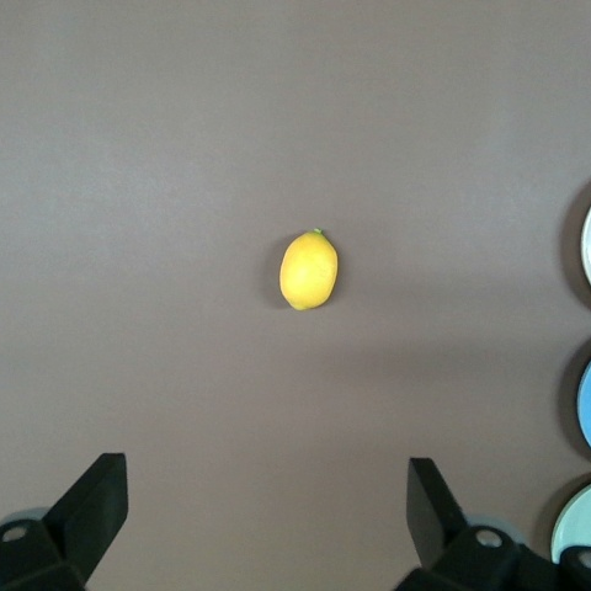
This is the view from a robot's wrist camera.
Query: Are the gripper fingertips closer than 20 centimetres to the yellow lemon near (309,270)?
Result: nope
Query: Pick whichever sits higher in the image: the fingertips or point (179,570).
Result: the fingertips
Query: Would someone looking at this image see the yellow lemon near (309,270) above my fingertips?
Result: yep
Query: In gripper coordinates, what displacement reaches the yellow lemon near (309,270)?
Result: right by 2.2 centimetres, then up by 6.4 centimetres, then forward by 35.7 centimetres
